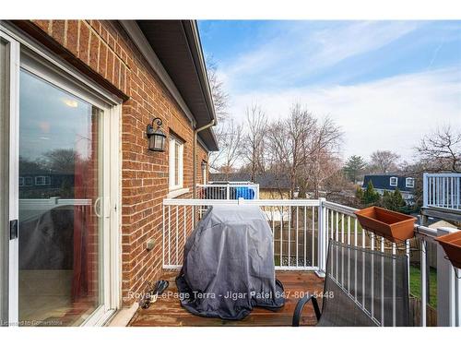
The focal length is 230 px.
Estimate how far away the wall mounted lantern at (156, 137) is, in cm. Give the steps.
Opposite edges: (155, 117), (160, 152)
Real size: about 35.9 cm
Size in pixels = sqrt((160 - 155)^2 + (152 - 117)^2) = 35 px
Distance = focal length * real size / size in pixels = 230 * 35.9 / 35 = 235.9 cm
